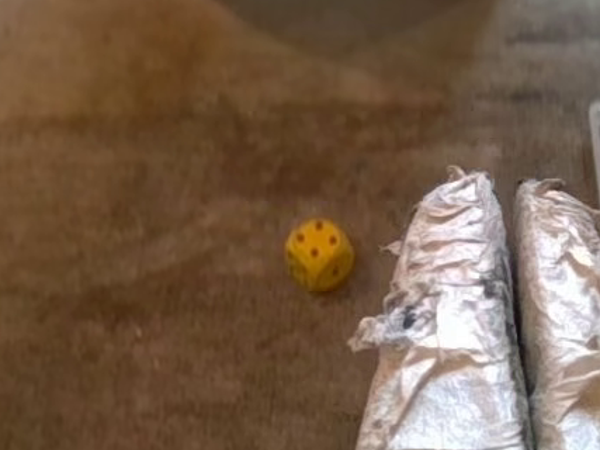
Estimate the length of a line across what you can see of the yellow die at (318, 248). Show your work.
Real span: about 7.0 cm
Opposite edges: (311, 219), (329, 291)
Span in the image = sqrt((329 - 311)^2 + (291 - 219)^2) = 74 px
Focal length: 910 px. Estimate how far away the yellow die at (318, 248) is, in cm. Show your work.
Distance from the camera = focal length * real span / span in the image = 910 * 7.0 / 74 = 86.1 cm
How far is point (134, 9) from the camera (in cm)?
109.7
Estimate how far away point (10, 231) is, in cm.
91.1
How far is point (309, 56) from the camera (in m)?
1.055
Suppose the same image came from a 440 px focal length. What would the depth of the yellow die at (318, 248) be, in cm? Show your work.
Distance from the camera = focal length * real span / span in the image = 440 * 7.0 / 74 = 41.6 cm
